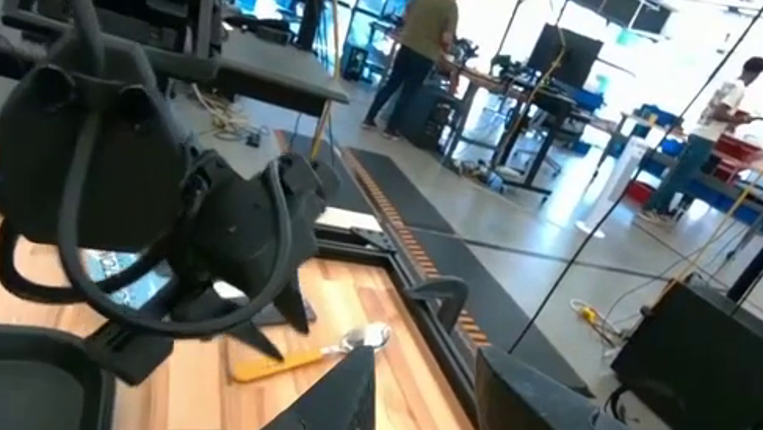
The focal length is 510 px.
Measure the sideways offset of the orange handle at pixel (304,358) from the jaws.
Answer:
89 millimeters to the left
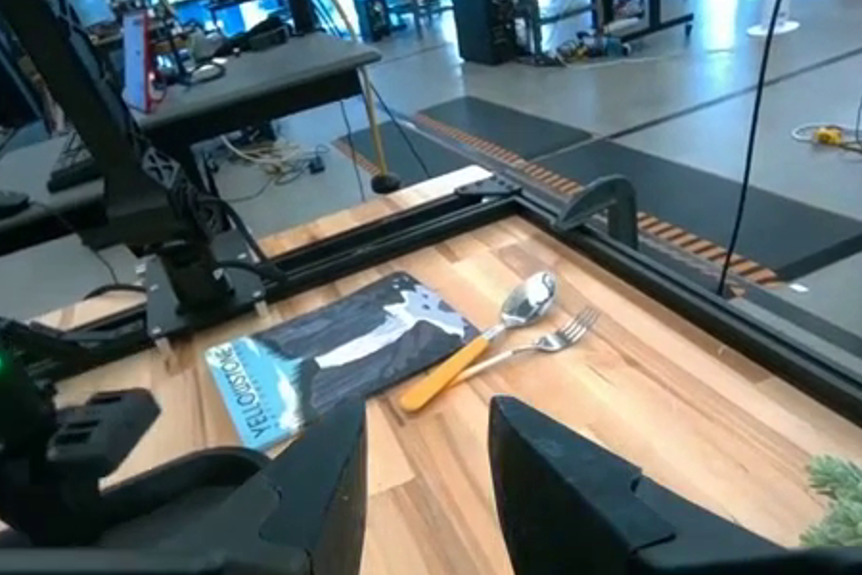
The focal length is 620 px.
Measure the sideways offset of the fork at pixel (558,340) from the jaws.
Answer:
135 millimeters to the right
